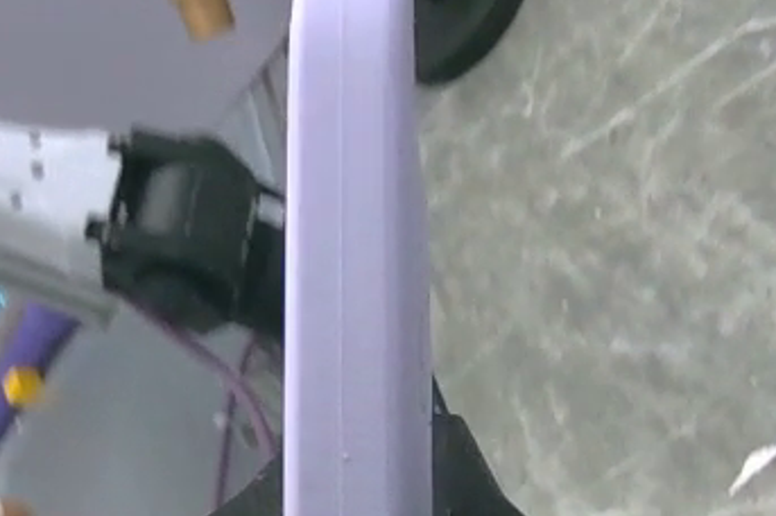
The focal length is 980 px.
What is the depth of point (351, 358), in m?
0.089
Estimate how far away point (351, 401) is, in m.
0.088
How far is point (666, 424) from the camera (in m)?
0.377
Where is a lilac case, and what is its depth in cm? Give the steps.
Location: (356, 431)
Edges: (286, 327), (428, 327)
Apparent size = 428 - 286 = 142 px
Real size: about 1.3 cm
Distance = focal length * real size / apparent size = 980 * 1.3 / 142 = 9.0 cm
